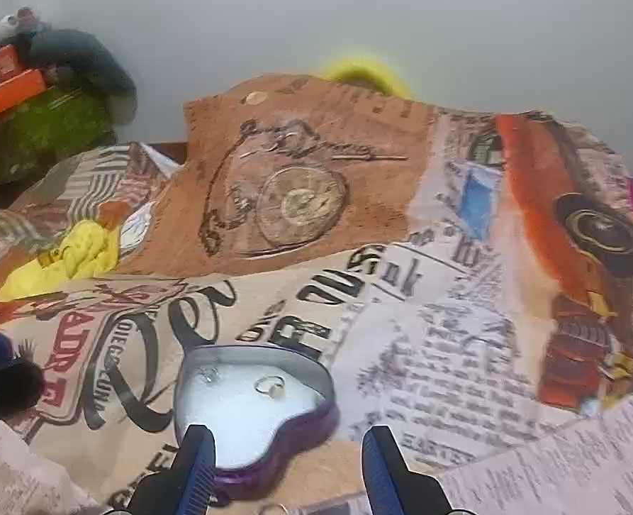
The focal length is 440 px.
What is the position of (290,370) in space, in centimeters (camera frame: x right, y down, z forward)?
(-1.7, 7.2, 27.4)

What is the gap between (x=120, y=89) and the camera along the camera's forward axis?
1.534 metres

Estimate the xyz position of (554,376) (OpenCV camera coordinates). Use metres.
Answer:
(0.175, 0.078, 0.276)

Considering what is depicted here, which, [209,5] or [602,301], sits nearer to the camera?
[602,301]

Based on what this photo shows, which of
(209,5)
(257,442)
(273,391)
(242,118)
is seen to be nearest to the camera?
(257,442)

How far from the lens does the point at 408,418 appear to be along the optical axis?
262 mm

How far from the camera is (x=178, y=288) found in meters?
0.508

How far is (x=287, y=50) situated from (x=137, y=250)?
3.333ft

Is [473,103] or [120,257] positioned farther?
[473,103]

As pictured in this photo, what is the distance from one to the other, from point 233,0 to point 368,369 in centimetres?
140.9

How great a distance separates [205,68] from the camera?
1467 millimetres

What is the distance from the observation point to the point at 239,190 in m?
0.602

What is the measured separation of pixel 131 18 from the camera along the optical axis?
4.533 feet

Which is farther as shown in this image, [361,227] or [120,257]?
[120,257]

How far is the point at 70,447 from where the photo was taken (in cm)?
25.4

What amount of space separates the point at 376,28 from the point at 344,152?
0.868 meters

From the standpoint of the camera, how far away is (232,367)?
0.911 feet

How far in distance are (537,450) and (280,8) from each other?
1.423 metres

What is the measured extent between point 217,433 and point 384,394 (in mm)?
114

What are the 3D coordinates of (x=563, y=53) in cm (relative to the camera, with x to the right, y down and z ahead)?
(75.9, -65.8, 109.2)

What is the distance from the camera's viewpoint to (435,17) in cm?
116.8

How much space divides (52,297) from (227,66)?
1.251m

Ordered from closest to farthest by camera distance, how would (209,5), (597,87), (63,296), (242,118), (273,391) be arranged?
(273,391), (63,296), (242,118), (597,87), (209,5)
